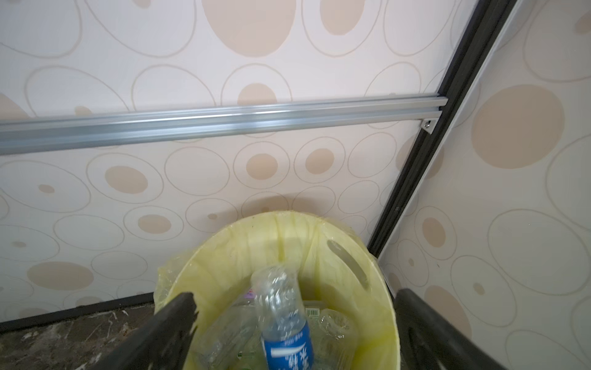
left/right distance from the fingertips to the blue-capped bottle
left 0.5 in
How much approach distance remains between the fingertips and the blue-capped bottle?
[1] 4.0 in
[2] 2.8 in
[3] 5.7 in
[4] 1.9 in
1
